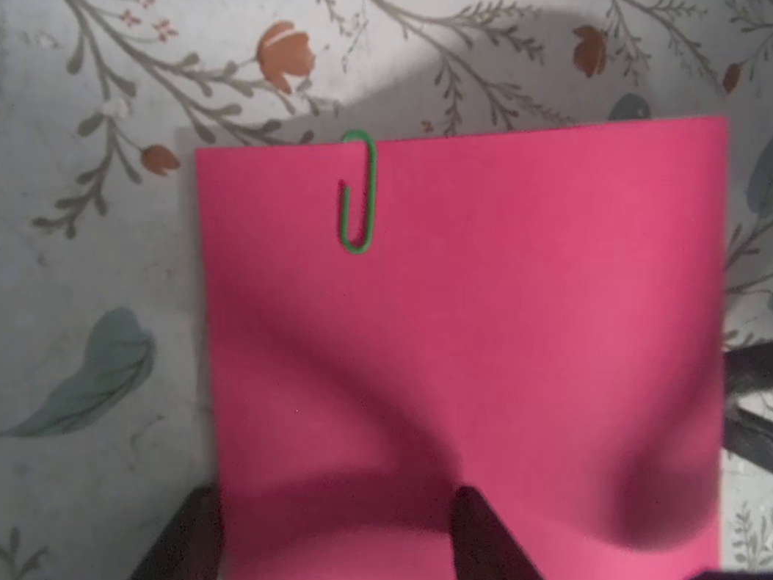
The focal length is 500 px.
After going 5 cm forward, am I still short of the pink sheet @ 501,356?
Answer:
no
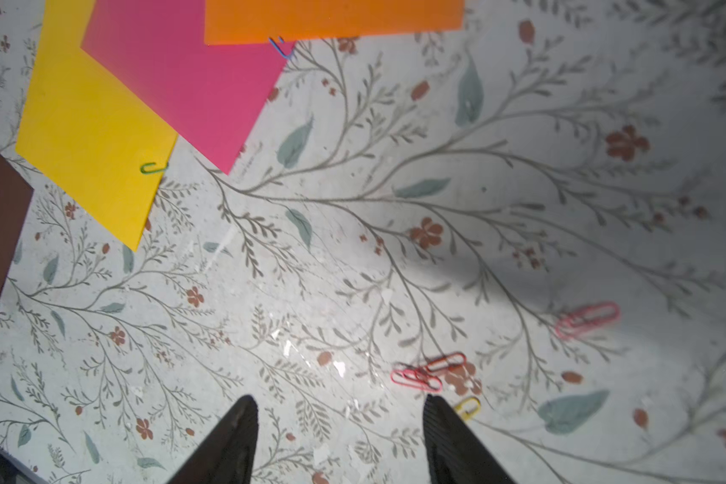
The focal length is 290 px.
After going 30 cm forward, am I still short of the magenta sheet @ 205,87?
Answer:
no
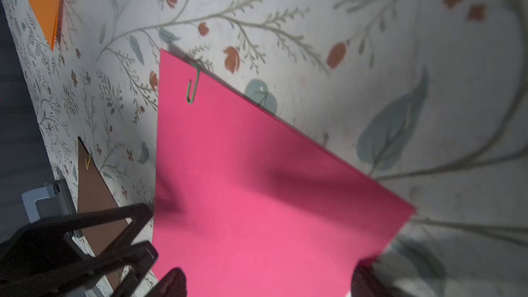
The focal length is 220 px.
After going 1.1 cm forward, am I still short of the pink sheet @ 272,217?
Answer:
yes
